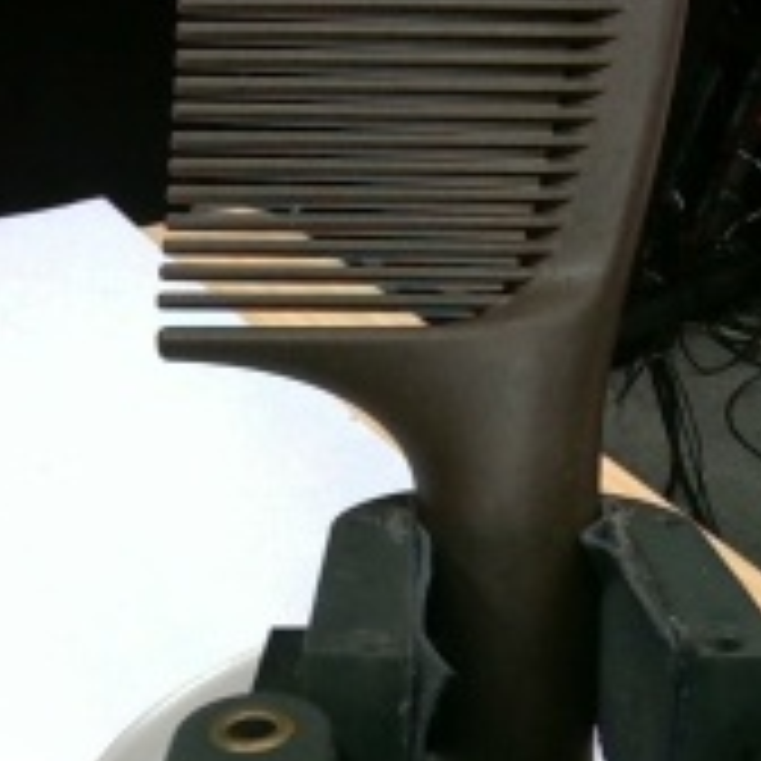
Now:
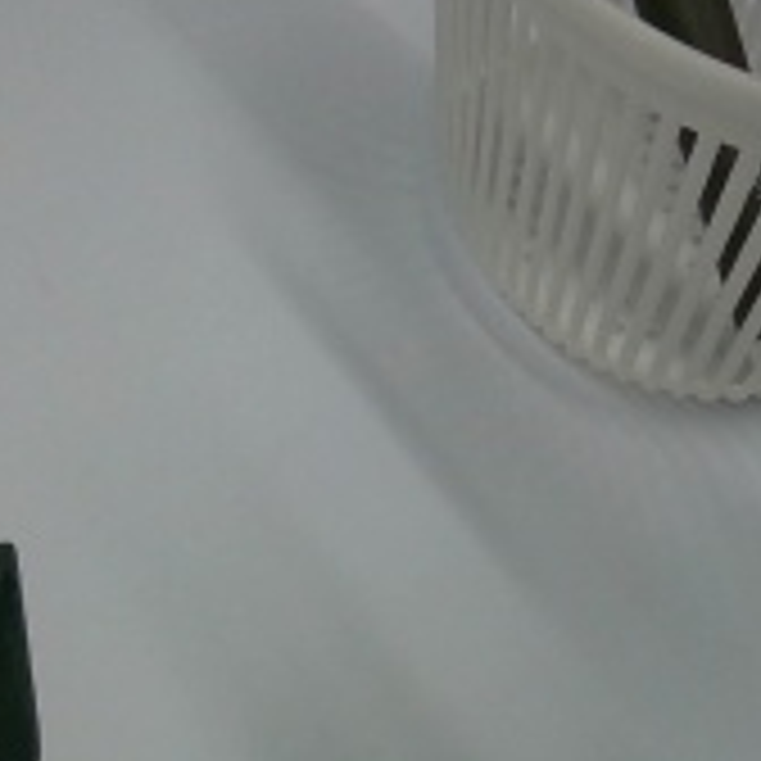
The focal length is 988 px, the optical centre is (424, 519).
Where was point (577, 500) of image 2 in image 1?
out of view
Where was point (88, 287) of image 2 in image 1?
out of view
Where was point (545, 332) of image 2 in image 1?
out of view
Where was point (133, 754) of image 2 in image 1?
out of view
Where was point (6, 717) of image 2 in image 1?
on the gripper
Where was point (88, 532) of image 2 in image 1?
out of view
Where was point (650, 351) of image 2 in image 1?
out of view
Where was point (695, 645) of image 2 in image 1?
out of view
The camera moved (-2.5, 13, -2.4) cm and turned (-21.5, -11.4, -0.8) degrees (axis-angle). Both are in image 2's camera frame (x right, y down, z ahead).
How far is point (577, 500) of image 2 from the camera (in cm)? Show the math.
Same point in image 1: out of view, so can't triangulate
Depth ≈ 22.4 cm
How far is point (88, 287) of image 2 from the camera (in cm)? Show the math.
Same point in image 1: out of view, so can't triangulate
Depth ≈ 24.9 cm
